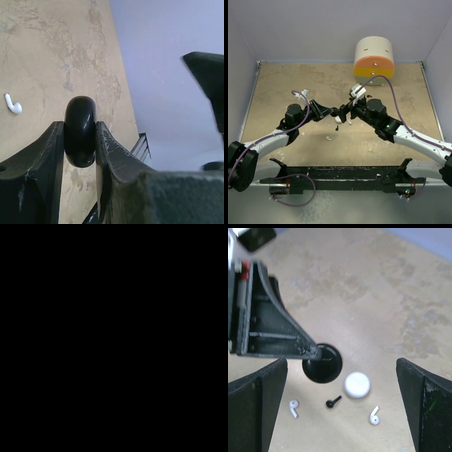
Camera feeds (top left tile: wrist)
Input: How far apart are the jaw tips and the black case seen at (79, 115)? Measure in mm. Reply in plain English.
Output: Distance from the fingertips to the black case seen at (79, 115): 13 millimeters.
